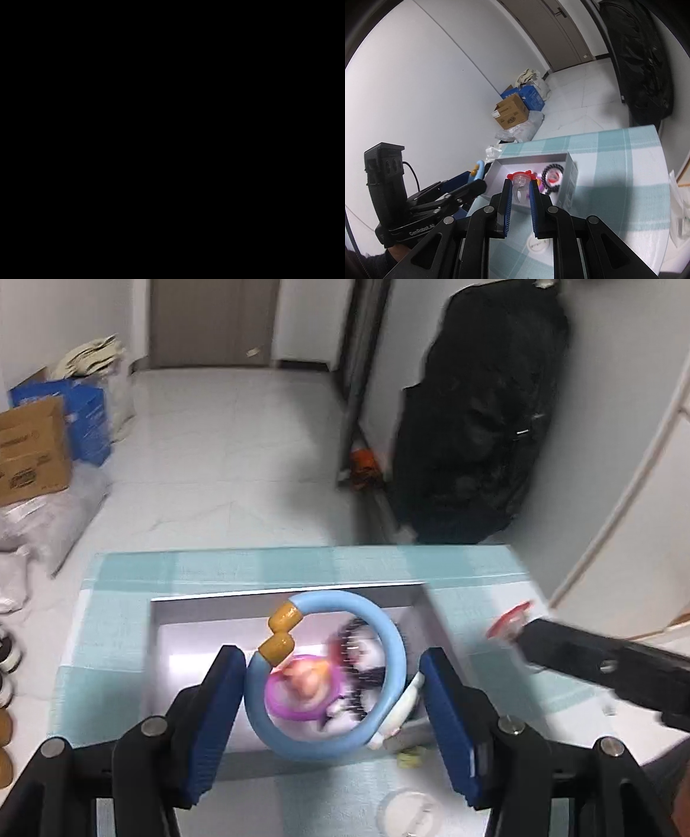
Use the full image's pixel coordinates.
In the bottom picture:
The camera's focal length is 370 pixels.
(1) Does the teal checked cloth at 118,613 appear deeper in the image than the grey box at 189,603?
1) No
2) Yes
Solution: 2)
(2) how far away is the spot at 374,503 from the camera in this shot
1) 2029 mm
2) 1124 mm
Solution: 2)
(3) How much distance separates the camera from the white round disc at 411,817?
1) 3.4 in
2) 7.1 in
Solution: 2)
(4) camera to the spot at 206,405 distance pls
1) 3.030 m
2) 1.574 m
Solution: 2)
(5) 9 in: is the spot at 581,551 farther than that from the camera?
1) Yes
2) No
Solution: 1)
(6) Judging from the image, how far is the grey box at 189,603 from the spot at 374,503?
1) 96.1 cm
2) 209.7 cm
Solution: 1)
